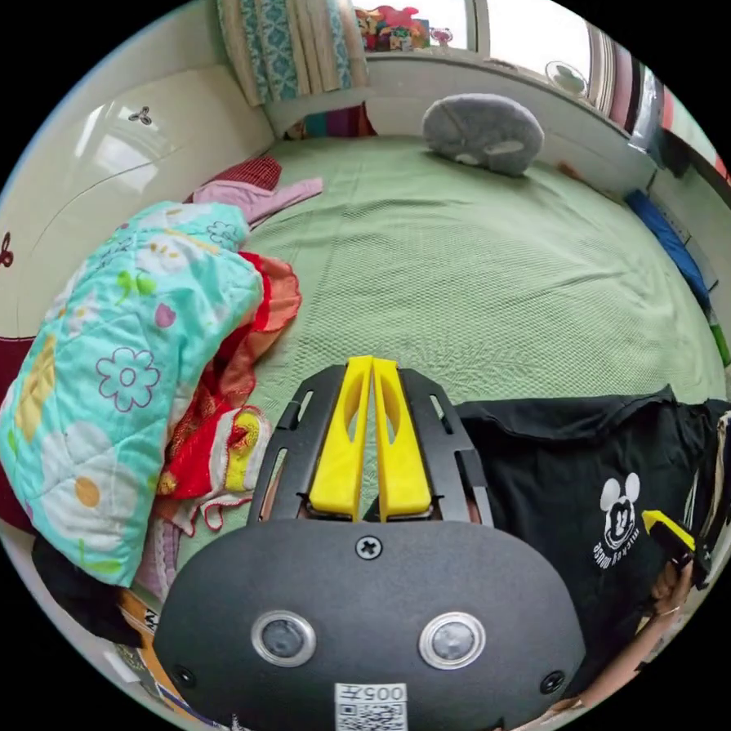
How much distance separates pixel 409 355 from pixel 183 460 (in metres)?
0.329

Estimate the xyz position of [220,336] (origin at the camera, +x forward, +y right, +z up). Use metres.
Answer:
(0.237, -0.168, 0.035)

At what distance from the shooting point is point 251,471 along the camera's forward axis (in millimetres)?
249

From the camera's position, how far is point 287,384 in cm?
31.2

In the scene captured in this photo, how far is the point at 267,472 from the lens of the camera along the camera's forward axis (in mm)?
68

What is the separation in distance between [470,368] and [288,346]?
261mm

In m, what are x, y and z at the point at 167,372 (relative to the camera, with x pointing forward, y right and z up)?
(0.196, -0.215, -0.006)

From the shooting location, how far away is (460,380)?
0.928 feet

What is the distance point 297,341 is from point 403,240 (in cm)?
28.4

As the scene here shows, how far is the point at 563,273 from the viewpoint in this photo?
34.8 cm

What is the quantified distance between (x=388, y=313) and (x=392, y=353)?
0.071m

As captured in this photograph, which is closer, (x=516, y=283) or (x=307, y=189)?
(x=516, y=283)

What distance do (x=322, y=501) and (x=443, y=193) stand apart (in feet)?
2.290

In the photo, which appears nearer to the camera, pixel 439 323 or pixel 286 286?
pixel 439 323

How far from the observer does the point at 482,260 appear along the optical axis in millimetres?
372

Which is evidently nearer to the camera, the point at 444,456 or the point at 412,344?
the point at 444,456

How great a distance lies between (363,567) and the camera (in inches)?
1.63

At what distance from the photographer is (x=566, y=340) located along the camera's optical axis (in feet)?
0.942

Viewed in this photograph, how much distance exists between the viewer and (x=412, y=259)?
389 millimetres

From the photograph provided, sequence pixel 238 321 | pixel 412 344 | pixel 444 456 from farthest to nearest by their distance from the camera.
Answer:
pixel 412 344 > pixel 238 321 > pixel 444 456

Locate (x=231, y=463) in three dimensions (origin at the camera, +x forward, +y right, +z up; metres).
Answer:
(0.252, -0.174, -0.124)

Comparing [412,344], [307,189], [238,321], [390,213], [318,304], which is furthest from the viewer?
[307,189]

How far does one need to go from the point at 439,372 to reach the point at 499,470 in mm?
145
